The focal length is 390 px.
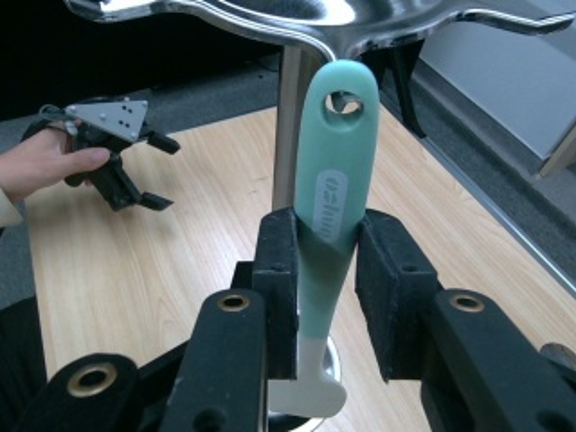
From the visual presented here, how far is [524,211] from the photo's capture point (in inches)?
54.60

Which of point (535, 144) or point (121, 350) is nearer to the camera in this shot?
point (121, 350)

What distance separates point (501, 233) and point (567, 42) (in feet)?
3.532

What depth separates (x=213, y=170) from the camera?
59.9cm

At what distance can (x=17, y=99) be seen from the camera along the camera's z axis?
4.654 feet

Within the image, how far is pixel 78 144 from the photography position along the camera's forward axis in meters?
0.436

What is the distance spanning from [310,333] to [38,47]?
1.572m

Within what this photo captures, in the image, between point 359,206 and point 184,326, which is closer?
point 359,206

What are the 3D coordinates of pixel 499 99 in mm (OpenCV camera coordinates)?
(842, -462, 1533)

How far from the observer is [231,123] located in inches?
26.24

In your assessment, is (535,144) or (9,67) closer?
(9,67)

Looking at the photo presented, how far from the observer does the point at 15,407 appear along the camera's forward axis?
0.465m

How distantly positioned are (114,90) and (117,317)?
1.377 meters

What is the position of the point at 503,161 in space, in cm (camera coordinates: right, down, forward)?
(85.8, -21.9, 153.8)

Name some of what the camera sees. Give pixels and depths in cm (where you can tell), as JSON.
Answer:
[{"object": "stand", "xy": [292, 135]}, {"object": "teal-handled utensil", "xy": [328, 193], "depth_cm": 9.4}]

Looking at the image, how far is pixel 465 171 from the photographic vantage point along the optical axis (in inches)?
58.94

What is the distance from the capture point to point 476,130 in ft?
5.356

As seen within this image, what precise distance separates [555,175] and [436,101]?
58.1cm
